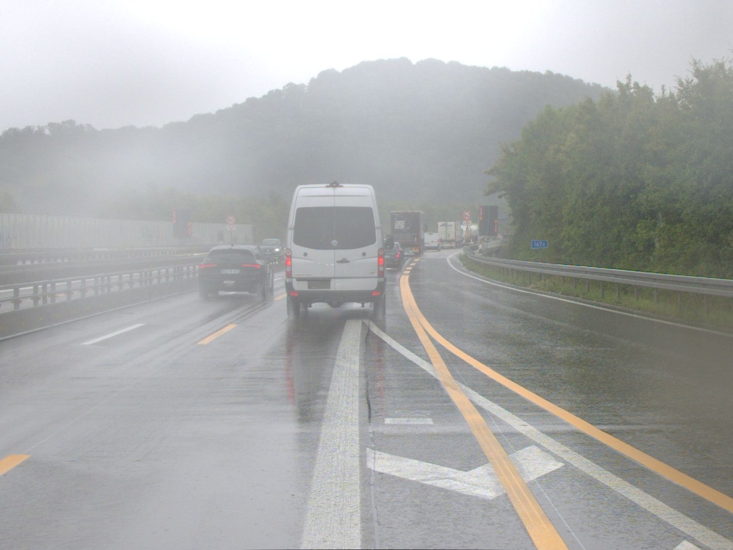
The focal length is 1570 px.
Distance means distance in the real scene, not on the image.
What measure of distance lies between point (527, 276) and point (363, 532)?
171 feet

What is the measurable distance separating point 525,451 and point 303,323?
18.6 metres

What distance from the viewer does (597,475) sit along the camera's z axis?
10.3 metres

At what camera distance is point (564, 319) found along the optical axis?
51.4m

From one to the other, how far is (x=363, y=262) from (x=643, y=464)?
1935 centimetres

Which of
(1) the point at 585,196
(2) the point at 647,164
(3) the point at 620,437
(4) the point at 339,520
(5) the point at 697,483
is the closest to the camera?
(4) the point at 339,520

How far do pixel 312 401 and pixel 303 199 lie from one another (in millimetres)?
3836

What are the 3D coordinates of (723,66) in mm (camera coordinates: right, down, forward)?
(10499, -6094, 46190)

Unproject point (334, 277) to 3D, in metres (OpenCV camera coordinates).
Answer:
(-0.61, 0.06, 29.94)

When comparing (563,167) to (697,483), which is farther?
(563,167)

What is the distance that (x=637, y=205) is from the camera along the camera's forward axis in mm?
54740

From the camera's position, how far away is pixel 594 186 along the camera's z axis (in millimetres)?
64609

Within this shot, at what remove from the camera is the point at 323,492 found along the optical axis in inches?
379

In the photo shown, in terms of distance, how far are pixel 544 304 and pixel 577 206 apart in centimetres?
2034

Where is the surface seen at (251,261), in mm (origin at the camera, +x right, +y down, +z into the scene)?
(-2974, -352, 40577)

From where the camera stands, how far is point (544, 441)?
12079 millimetres

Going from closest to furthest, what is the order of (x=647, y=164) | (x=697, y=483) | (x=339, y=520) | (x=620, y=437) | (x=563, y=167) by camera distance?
(x=339, y=520) < (x=697, y=483) < (x=620, y=437) < (x=647, y=164) < (x=563, y=167)

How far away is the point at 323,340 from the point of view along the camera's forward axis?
98.3ft

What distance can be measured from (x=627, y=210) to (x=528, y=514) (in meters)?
49.3

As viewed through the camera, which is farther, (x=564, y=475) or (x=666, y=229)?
(x=666, y=229)

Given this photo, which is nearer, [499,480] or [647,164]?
[499,480]

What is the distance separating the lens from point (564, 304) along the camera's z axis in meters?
51.2

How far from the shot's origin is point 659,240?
51188mm
